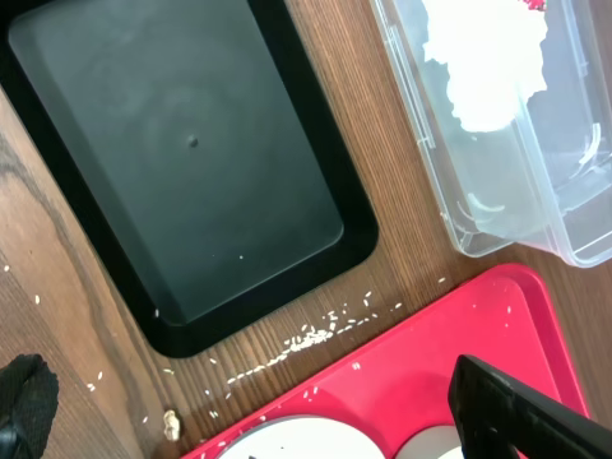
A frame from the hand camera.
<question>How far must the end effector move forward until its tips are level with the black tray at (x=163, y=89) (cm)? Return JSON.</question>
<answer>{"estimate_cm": 25}</answer>
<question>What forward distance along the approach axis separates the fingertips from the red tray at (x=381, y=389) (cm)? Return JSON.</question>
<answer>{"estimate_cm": 20}</answer>
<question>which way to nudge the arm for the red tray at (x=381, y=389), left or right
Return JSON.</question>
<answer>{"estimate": "right"}</answer>
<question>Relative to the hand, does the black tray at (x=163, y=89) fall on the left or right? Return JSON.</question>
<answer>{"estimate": "left"}</answer>
